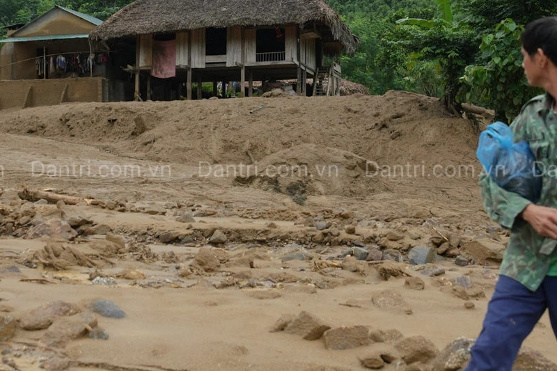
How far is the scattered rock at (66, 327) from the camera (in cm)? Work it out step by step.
Edge pixels: (43, 343), (93, 313)
Physical span ≈ 30.8 cm
Span in the image = √((93 − 43)² + (343 − 313)²) = 58 px
Focal length ≈ 760 px
Distance = focal length × physical span / span in the image = 760 × 30.8 / 58 = 403.6 cm
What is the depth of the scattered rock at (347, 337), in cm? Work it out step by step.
Edge pixels: (323, 340), (370, 334)
Physical span ≈ 24.7 cm
Span in the image = √((370 − 323)² + (340 − 334)²) = 47 px
Distance = focal length × physical span / span in the image = 760 × 24.7 / 47 = 399.4 cm
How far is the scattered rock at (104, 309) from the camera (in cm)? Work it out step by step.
Edge pixels: (88, 302), (126, 316)
Physical span ≈ 23.4 cm
Span in the image = √((126 − 88)² + (316 − 302)²) = 40 px
Distance = focal length × physical span / span in the image = 760 × 23.4 / 40 = 444.6 cm
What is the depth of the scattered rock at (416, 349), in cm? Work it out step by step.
Edge pixels: (397, 352), (435, 346)
Physical span ≈ 18.7 cm
Span in the image = √((435 − 397)² + (352 − 346)²) = 38 px
Distance = focal length × physical span / span in the image = 760 × 18.7 / 38 = 374.0 cm
